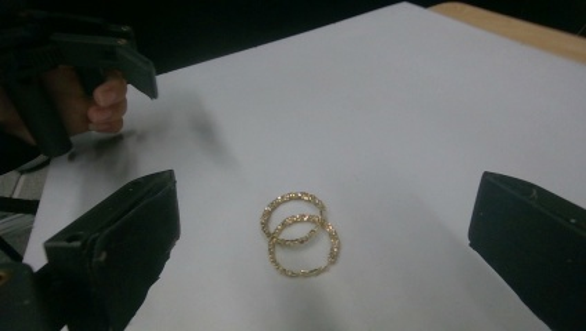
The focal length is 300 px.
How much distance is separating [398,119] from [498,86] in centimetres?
10.7

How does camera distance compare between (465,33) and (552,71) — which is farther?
(465,33)

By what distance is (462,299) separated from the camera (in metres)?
0.156

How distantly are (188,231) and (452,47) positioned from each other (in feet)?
1.129

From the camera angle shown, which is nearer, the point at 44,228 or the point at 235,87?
the point at 44,228

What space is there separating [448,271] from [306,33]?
1.209ft

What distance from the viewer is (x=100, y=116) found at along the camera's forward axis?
0.804ft

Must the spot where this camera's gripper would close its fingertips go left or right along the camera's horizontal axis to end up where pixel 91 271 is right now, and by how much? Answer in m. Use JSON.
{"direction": "left", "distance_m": 0.045}

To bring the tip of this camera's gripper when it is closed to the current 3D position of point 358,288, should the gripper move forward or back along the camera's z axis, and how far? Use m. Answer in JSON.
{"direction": "forward", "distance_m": 0.054}

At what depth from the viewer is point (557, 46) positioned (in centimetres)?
35.2

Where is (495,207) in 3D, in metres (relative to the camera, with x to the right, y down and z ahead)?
(0.056, 0.012, 0.083)

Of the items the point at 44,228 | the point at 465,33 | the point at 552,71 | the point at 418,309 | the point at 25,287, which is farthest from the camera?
the point at 465,33

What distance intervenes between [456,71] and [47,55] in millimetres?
354

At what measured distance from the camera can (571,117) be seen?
0.786 feet

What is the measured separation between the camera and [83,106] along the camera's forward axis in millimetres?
252

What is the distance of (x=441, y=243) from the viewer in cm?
18.0

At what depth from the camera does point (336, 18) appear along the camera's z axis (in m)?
0.477

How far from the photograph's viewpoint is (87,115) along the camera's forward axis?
0.829 ft

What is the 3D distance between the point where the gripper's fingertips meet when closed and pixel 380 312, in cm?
9.2

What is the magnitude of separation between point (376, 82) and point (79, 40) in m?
0.259

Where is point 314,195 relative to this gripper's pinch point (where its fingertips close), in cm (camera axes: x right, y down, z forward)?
(0.7, 1.5, 10.6)

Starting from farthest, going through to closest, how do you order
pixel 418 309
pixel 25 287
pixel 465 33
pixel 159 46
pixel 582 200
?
pixel 159 46, pixel 465 33, pixel 582 200, pixel 418 309, pixel 25 287

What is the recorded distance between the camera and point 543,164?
8.29 inches

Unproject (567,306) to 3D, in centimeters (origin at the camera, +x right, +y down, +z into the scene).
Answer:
(5.9, 3.1, 6.4)

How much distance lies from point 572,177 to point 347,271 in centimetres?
16.7

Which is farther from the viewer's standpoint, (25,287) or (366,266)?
(366,266)

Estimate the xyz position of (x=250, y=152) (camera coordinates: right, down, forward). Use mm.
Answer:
(-36, -11, 261)
